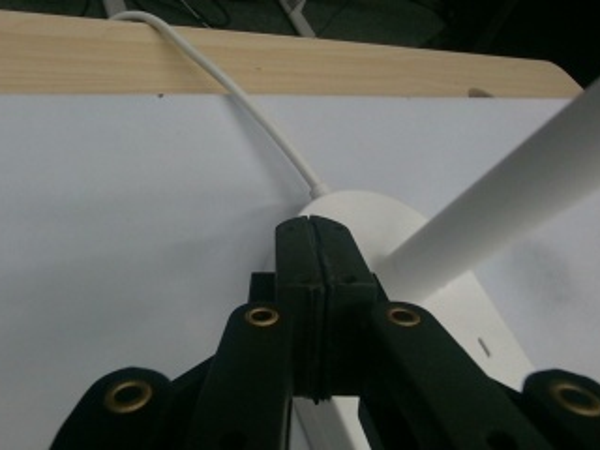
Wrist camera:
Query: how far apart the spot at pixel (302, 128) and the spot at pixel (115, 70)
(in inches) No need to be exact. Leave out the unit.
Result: 5
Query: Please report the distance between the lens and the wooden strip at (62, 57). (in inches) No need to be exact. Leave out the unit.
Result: 9
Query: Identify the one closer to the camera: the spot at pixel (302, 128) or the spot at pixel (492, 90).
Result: spot at pixel (302, 128)
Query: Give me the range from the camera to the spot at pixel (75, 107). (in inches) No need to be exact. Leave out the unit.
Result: 8
